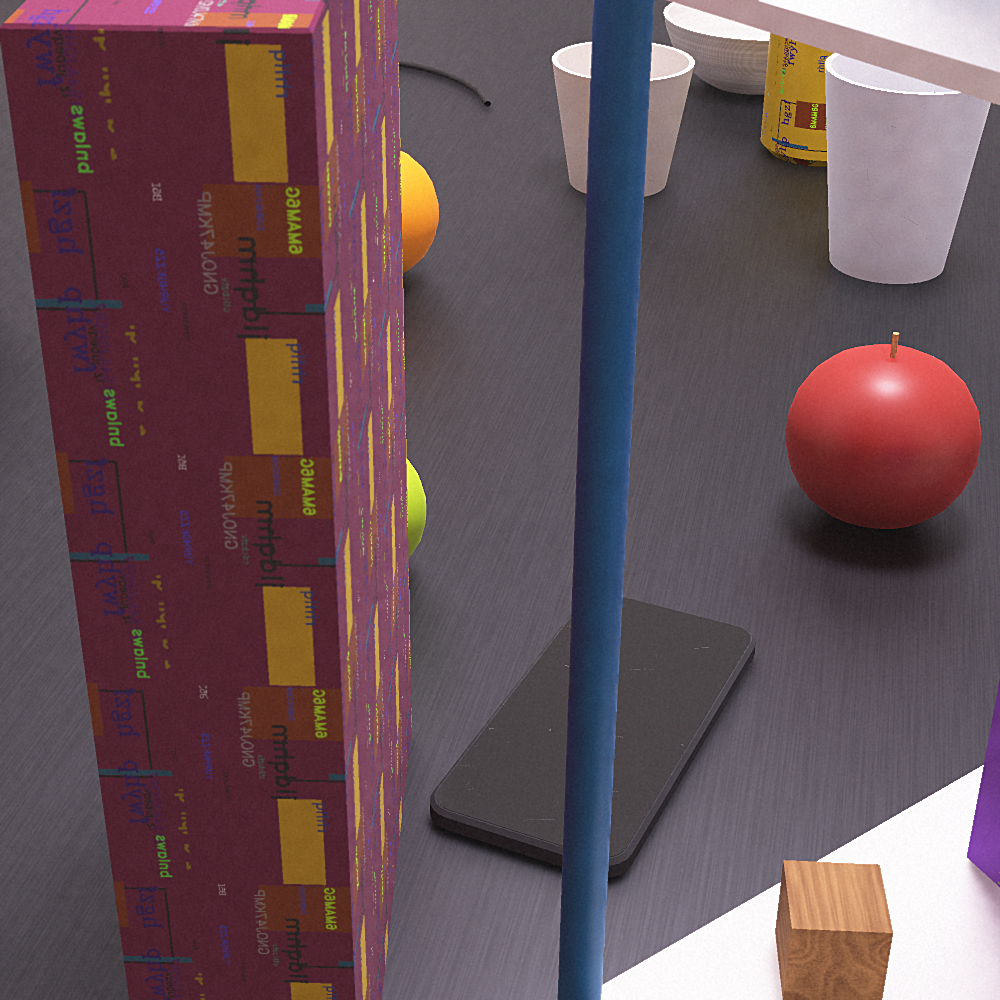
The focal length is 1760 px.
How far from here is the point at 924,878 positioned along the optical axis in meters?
0.541

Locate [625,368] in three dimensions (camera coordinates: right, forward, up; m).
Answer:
(0.028, 0.392, 0.029)

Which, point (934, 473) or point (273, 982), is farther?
point (934, 473)

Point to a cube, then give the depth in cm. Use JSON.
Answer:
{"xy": [832, 931], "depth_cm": 48.3}

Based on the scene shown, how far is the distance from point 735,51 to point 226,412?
0.931 metres

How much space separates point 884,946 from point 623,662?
174 millimetres

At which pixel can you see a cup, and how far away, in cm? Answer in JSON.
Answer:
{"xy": [895, 170], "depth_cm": 91.6}

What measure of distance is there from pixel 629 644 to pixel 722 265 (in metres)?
0.387

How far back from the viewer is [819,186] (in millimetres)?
1086

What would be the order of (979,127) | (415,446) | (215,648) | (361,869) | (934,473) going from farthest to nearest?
(979,127)
(415,446)
(934,473)
(361,869)
(215,648)

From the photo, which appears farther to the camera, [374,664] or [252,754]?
[374,664]

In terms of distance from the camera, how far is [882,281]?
95.5 cm

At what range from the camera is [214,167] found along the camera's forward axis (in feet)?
1.041

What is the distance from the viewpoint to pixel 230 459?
348 mm

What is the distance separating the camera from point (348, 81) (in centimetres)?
36.4

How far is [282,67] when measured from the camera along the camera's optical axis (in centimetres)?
30.8

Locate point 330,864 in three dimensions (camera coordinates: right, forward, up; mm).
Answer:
(-39, 400, -83)

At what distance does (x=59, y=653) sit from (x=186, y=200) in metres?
0.363

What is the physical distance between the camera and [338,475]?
1.183 ft
